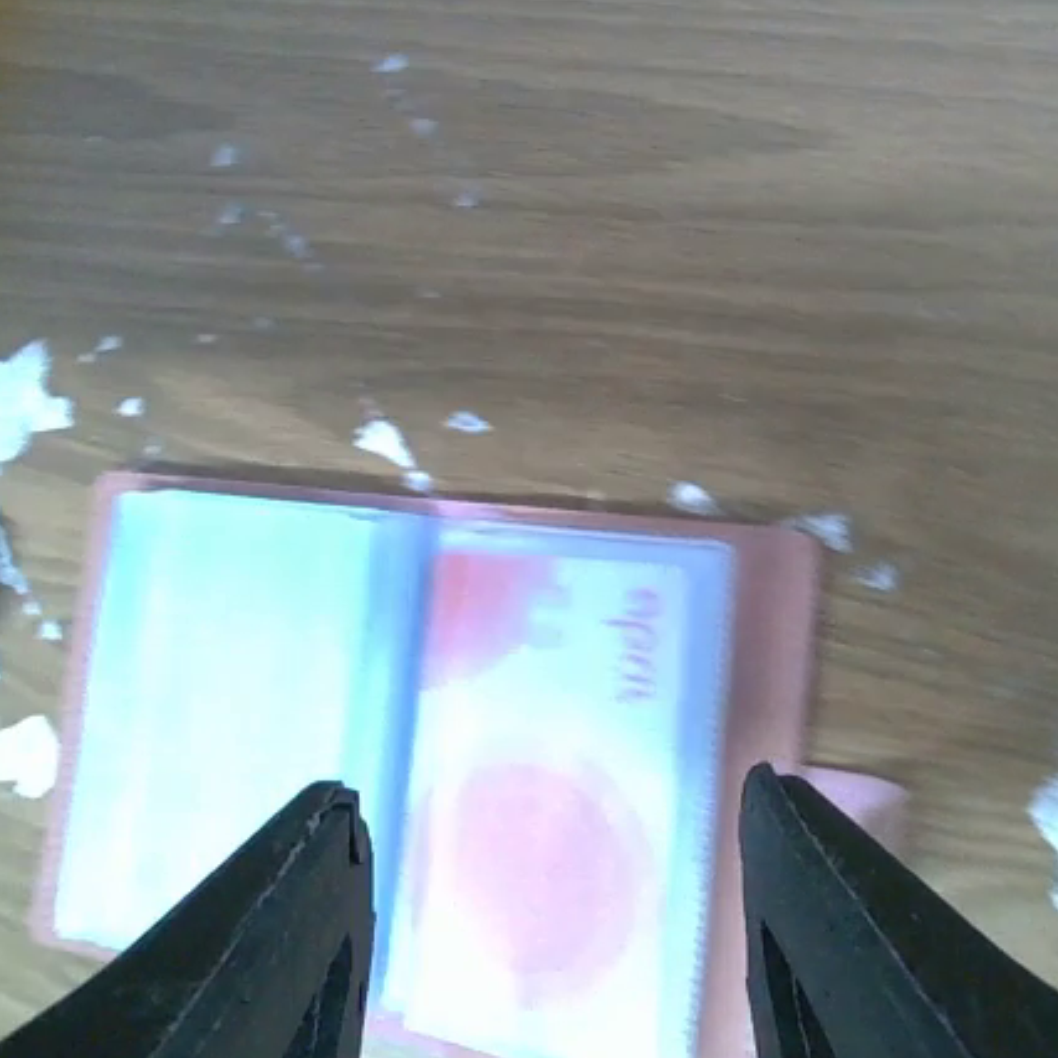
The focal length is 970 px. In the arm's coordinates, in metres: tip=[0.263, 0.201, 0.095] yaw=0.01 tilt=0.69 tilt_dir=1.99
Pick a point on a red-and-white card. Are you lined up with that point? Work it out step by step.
Red-and-white card: pixel (548, 818)
Spot straight below the gripper: (692, 760)
Gap right in the picture ~ -0.026 m
Gap up in the picture ~ -0.011 m
Picture right, in the arm's axes = (cos(yaw), sin(yaw)) = (cos(0.01), sin(0.01)) = (1.000, 0.010)
Picture up, in the arm's axes = (-sin(yaw), cos(yaw)) = (-0.010, 1.000)
Move = gap right * picture right + gap up * picture up = -0.026 * (1.000, 0.010) + (-0.011) * (-0.010, 1.000) = (-0.026, -0.011) m
New position = tip + move = (0.263, 0.201) + (-0.026, -0.011) = (0.237, 0.190) m
Distance to move = sqrt((-0.026)**2 + (-0.011)**2) = 0.028 m
Lined up (within 0.02 m)? 0.028 >= 0.02, so no
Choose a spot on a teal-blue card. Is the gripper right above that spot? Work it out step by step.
Teal-blue card: pixel (226, 695)
Spot straight below the gripper: (692, 760)
Gap right in the picture ~ -0.094 m
Gap up in the picture ~ 0.011 m
Picture right, in the arm's axes = (cos(yaw), sin(yaw)) = (cos(0.01), sin(0.01)) = (1.000, 0.010)
Picture up, in the arm's axes = (-sin(yaw), cos(yaw)) = (-0.010, 1.000)
Move = gap right * picture right + gap up * picture up = -0.094 * (1.000, 0.010) + 0.011 * (-0.010, 1.000) = (-0.094, 0.010) m
New position = tip + move = (0.263, 0.201) + (-0.094, 0.010) = (0.169, 0.211) m
Distance to move = sqrt((-0.094)**2 + 0.010**2) = 0.095 m
Lined up (within 0.02 m)? 0.095 >= 0.02, so no
